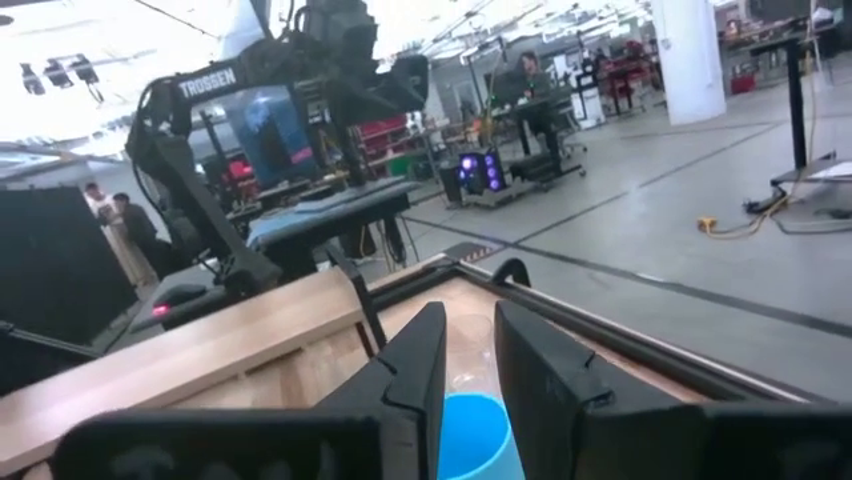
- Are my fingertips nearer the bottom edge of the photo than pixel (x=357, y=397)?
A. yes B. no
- B
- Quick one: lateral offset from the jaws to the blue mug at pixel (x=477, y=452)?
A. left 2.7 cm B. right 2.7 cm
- B
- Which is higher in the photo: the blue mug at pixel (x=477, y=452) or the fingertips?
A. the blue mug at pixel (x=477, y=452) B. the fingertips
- B
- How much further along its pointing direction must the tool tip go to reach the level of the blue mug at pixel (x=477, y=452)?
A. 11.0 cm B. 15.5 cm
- B
